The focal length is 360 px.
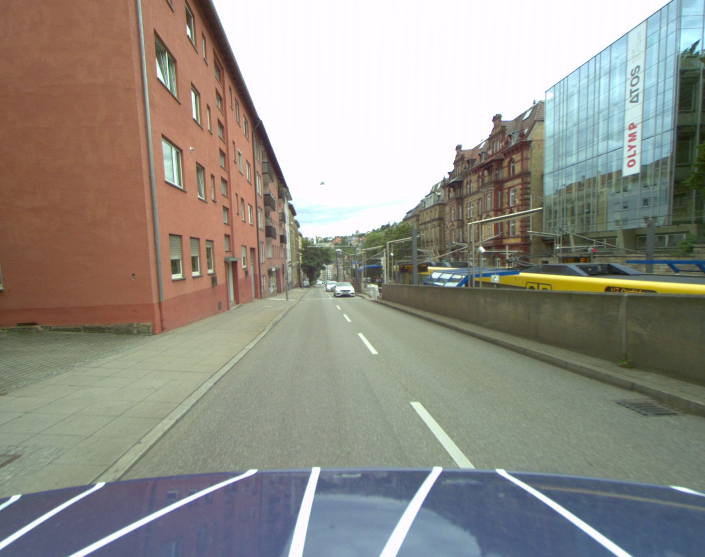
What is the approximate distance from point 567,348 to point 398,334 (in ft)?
16.0

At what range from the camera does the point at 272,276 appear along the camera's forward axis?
38.5 metres

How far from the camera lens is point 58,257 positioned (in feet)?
27.8

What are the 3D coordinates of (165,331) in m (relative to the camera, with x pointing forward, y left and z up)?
(9.33, 5.19, -1.45)

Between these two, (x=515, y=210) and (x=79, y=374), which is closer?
(x=79, y=374)

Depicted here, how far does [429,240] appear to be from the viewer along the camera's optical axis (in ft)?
258

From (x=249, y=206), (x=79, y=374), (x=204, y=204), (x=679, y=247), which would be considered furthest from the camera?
(x=679, y=247)

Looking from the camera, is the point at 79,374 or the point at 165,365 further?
the point at 165,365

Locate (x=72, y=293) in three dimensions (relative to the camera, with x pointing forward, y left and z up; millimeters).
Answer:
(8562, 7288, -384)

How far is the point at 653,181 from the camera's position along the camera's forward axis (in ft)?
90.5

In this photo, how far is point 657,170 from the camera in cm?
2800

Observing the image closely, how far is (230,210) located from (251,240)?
5247mm

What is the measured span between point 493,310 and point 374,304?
1447cm

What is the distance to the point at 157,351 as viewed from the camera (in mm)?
7684

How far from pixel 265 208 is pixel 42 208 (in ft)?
76.3

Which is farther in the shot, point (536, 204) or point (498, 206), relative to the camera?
point (498, 206)

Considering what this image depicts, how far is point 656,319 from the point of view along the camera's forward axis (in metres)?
5.07

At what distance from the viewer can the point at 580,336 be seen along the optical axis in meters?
6.47

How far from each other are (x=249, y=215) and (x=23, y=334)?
652 inches

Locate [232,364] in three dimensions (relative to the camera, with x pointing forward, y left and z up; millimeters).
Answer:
(7001, 2481, -1746)

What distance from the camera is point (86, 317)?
28.4 ft

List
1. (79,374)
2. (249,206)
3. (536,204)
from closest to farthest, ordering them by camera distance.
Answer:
(79,374) < (249,206) < (536,204)

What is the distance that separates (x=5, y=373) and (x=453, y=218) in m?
62.9
